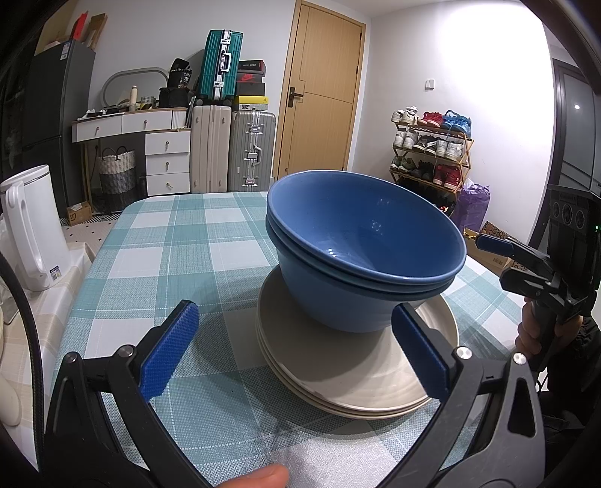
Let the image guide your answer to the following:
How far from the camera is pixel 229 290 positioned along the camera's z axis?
0.291 m

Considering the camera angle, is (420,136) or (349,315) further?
(420,136)

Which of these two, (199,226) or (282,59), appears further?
(282,59)

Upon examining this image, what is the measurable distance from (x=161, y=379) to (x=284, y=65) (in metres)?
2.940

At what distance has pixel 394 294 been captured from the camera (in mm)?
129

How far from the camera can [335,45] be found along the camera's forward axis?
223.5 centimetres

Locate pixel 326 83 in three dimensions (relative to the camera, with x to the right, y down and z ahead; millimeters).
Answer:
(418, -1937, 2471)

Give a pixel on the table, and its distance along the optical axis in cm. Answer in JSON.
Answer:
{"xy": [180, 259], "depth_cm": 33.6}

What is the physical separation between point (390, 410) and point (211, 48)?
2.371 metres

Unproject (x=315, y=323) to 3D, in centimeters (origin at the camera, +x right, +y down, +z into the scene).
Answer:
(2.3, 9.4, 22.9)

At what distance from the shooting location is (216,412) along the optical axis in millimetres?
141

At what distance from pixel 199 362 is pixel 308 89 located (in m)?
2.978

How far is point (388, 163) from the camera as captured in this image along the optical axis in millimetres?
2577

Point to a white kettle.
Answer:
(32, 229)

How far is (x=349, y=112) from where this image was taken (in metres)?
2.790

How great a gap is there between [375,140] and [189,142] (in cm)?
225.3

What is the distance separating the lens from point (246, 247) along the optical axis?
400 mm

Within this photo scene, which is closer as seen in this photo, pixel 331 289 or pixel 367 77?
pixel 331 289

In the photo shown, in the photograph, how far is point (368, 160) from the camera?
288.3cm
